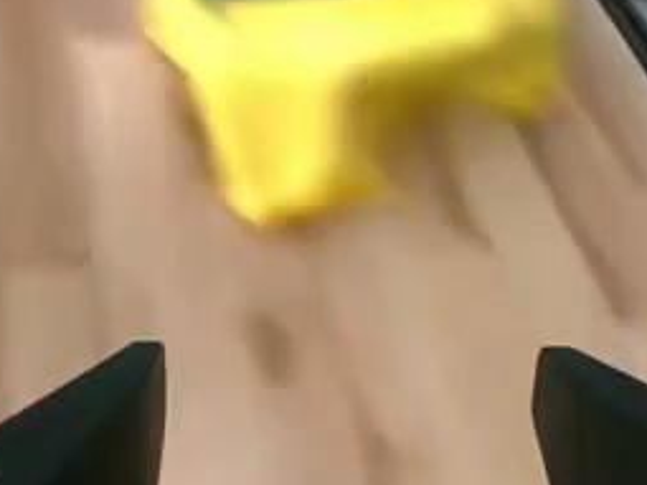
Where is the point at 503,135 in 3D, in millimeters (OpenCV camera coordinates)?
(94, -56, 438)

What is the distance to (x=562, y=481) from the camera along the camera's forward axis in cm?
9.6

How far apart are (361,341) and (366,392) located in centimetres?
2.4

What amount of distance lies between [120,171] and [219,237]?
2.42 inches

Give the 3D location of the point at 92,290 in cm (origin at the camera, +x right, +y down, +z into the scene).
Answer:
(-10.2, 2.1, 35.7)

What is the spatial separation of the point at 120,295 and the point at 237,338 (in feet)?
0.181

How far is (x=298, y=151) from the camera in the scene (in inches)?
15.19

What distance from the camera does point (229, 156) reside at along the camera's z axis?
389 mm

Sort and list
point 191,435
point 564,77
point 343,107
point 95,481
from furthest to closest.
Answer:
point 564,77 → point 343,107 → point 191,435 → point 95,481

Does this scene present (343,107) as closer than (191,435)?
No

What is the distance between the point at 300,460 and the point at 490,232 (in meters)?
0.149

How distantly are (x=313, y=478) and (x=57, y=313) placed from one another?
12.9 centimetres

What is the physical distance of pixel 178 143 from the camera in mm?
411

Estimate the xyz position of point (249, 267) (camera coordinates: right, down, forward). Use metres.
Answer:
(-0.034, 0.012, 0.373)

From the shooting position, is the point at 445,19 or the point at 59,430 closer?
the point at 59,430

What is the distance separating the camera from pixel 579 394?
9.1 centimetres

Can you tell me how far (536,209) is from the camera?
412 millimetres

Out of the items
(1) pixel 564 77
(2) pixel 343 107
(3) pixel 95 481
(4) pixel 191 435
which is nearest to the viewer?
(3) pixel 95 481

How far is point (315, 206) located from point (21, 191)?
13.9 cm

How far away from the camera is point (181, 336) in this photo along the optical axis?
34.9cm

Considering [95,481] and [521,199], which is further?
[521,199]

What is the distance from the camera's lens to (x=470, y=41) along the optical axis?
16.13 inches

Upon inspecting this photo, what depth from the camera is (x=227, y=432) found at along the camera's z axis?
32.8cm
